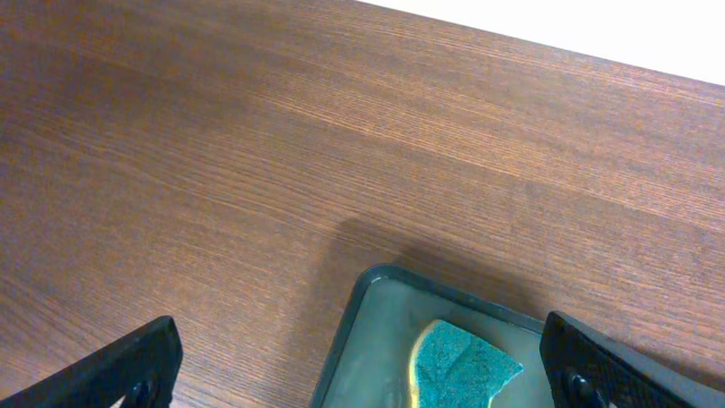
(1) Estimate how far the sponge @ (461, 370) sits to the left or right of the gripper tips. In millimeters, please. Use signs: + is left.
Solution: -72
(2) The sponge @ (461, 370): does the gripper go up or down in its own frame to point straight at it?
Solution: down
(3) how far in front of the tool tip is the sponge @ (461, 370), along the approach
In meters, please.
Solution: 0.116
